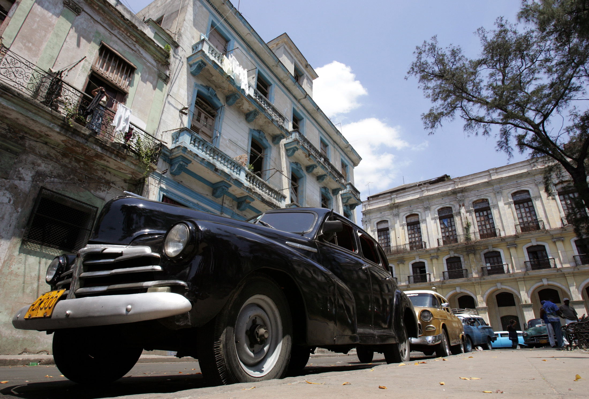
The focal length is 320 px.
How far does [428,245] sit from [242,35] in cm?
2626

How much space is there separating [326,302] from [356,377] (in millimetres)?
632

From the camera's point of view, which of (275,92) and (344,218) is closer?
(344,218)

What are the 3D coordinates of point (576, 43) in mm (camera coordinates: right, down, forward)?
(10981, -6060, 12594)

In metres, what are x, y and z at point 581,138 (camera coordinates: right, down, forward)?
(11.59, -2.48, 13.08)

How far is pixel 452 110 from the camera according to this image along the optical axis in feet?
50.5

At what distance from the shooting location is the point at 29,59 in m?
8.18

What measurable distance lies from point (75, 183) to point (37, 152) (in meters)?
1.07

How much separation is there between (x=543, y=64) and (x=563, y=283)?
20224 mm

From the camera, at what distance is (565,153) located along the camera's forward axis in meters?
13.3

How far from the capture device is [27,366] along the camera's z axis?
17.5ft

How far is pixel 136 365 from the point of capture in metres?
5.66

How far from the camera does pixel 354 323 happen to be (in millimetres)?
3250

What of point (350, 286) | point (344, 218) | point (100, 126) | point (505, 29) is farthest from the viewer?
point (505, 29)

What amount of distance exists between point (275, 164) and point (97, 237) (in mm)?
13342

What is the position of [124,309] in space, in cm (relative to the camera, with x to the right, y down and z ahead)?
(-95, 62, 182)

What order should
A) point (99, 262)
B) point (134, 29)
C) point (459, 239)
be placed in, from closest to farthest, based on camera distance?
point (99, 262), point (134, 29), point (459, 239)

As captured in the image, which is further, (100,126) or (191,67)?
(191,67)

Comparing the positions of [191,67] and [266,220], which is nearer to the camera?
[266,220]

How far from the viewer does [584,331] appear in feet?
27.1

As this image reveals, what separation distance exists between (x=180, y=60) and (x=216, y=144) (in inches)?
133

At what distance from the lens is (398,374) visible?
259cm

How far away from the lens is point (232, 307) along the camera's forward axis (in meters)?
2.15
